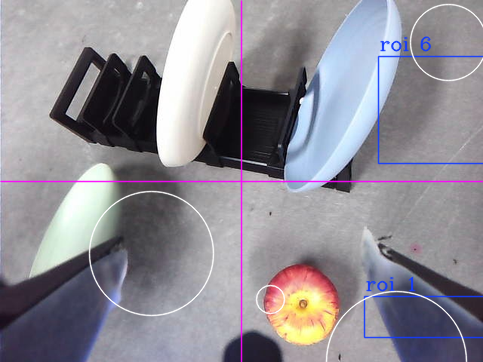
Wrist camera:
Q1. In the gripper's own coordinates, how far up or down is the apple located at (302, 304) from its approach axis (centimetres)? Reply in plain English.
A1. 14.2 cm down.

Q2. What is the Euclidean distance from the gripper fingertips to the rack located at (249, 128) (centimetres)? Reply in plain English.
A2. About 33.3 cm straight-line.

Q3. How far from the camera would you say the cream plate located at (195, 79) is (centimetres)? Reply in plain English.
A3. About 29.5 cm from the camera.

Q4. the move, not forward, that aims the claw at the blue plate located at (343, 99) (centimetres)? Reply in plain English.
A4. Move 10.2 cm right and 2.2 cm up.

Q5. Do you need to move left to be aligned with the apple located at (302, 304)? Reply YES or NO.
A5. NO.

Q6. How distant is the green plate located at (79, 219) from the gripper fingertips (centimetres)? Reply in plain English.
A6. Around 33.6 cm, I'd say.

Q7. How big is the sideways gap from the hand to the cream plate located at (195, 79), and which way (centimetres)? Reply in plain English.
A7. Best guess: 4.5 cm left.

